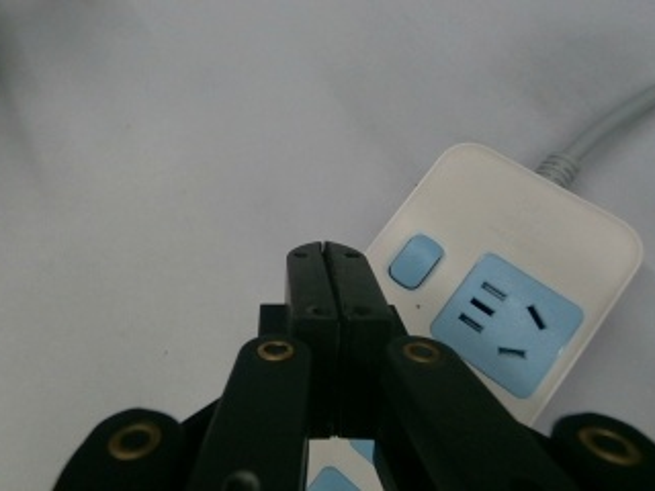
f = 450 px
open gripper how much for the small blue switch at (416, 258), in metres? 0.012 metres
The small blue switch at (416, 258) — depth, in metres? 0.147 metres
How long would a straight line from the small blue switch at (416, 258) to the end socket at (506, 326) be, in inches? 1.3 inches
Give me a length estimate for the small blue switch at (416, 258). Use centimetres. 1.9 centimetres
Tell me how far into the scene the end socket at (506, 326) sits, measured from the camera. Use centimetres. 13.6 centimetres
